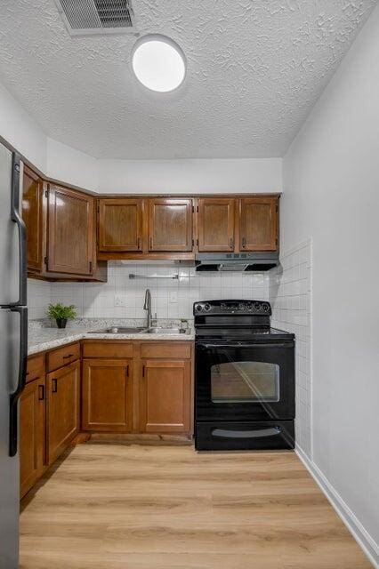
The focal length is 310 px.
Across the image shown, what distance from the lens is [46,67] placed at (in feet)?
5.74

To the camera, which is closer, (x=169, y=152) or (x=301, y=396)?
(x=301, y=396)

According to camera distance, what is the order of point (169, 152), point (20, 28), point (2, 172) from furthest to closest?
1. point (169, 152)
2. point (20, 28)
3. point (2, 172)

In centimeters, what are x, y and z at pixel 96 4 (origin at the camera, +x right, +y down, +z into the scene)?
(-41, -124, 136)

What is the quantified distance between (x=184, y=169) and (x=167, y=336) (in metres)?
1.55

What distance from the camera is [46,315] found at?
2.96 m

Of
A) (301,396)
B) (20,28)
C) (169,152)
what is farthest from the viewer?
(169,152)

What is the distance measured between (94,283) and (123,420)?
1335mm

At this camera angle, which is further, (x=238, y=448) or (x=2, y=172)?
(x=238, y=448)

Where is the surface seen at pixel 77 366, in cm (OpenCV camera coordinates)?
(-87, 64, 240)

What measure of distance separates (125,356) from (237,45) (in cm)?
215

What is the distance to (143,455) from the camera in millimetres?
2275

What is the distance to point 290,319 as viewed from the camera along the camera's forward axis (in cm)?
251

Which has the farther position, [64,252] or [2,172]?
[64,252]

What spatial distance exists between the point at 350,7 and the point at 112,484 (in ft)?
9.28

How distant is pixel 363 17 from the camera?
4.66 ft

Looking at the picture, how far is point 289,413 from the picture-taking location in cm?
235

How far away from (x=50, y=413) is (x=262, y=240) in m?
2.17

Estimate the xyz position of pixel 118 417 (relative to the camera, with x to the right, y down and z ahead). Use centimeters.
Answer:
(-57, 106, 245)

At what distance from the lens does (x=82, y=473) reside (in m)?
2.04

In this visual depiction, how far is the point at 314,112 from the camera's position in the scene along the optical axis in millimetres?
2066

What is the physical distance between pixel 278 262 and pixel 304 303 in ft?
2.30

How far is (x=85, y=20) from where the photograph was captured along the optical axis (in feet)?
4.69
